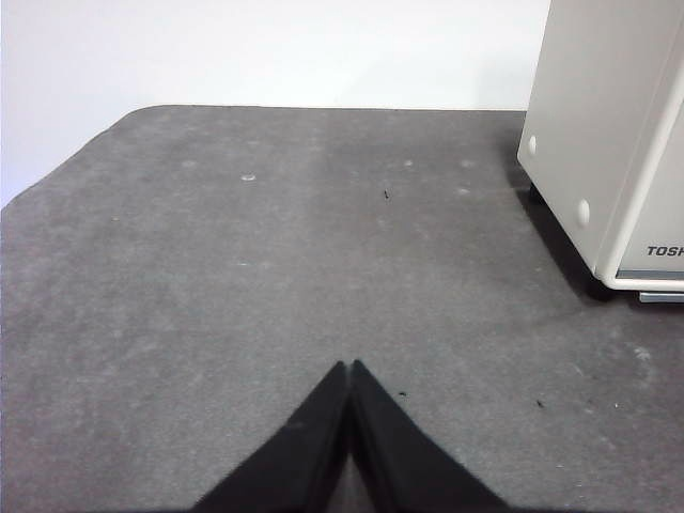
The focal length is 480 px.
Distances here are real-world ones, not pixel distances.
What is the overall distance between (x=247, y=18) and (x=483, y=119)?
340mm

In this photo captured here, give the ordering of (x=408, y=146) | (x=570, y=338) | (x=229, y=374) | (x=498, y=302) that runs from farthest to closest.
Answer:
(x=408, y=146)
(x=498, y=302)
(x=570, y=338)
(x=229, y=374)

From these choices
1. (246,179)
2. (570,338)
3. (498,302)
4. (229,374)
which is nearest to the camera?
(229,374)

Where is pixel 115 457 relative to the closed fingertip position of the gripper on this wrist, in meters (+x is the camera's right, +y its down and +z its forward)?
(-0.112, 0.066, 0.109)

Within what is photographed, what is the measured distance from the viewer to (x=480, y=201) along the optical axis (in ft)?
1.510

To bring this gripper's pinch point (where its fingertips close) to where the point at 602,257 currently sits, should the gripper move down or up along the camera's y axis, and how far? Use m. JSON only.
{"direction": "up", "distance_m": 0.030}

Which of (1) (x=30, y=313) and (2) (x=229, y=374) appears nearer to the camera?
(2) (x=229, y=374)

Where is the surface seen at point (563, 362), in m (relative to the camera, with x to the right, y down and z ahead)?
(0.126, 0.062, 0.288)

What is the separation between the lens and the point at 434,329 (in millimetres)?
310

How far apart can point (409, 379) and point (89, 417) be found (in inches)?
6.69

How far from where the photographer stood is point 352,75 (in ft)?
2.208

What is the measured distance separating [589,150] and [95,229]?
0.383 meters

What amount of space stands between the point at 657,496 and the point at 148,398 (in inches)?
9.99

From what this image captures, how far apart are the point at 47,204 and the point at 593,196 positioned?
45.1 centimetres

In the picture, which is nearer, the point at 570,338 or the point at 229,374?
the point at 229,374

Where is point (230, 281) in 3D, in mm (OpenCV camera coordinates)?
(-86, 18, 350)

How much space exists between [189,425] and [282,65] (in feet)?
1.790

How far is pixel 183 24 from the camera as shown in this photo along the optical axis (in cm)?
63.9

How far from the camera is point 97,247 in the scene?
38.4cm

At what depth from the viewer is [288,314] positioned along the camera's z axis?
32.0 cm

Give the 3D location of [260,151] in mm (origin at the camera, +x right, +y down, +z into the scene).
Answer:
(-104, -123, 561)

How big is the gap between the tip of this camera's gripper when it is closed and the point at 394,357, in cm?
17.1

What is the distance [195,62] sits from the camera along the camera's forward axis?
665mm

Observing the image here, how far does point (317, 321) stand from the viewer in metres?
0.315

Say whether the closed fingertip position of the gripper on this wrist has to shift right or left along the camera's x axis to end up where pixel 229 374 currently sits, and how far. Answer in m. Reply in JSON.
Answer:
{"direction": "left", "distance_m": 0.070}

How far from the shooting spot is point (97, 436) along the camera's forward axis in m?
0.242
